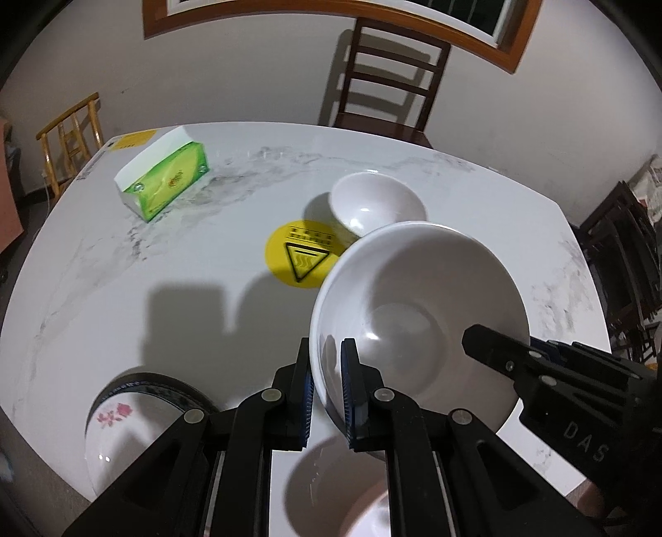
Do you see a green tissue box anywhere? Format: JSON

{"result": true}

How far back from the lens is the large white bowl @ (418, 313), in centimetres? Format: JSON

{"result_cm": 15.5}

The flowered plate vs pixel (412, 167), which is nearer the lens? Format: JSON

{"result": "flowered plate"}

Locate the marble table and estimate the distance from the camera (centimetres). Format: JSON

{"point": [123, 256], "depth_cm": 26.2}

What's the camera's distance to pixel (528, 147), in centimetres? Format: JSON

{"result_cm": 88.6}

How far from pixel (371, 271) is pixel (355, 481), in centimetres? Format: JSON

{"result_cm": 19.9}

